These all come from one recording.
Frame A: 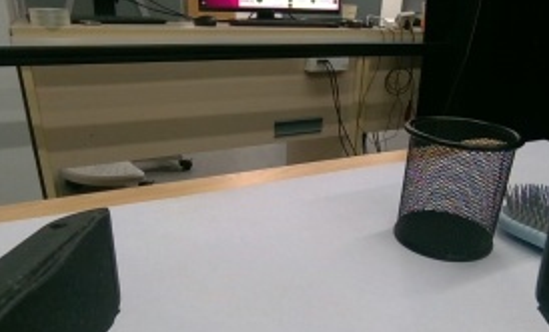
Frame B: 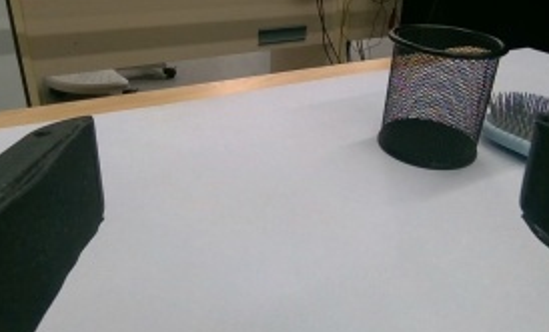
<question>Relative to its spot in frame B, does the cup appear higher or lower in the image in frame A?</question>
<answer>lower</answer>
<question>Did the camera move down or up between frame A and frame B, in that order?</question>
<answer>down</answer>
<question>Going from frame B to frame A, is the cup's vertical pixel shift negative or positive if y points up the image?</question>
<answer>negative</answer>
